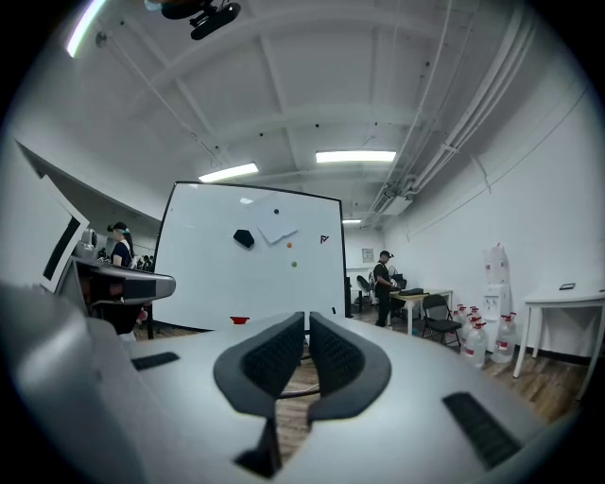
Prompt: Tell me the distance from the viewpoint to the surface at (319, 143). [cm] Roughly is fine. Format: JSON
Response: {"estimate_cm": 263}

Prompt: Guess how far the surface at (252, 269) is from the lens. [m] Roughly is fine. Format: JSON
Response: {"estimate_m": 0.77}

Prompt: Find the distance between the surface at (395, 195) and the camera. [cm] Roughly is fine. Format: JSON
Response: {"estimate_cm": 312}

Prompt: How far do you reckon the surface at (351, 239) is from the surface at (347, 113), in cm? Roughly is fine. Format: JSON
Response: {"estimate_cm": 432}

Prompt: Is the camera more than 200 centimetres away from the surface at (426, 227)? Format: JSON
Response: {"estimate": true}

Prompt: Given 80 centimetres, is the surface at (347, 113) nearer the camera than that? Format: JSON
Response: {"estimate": false}

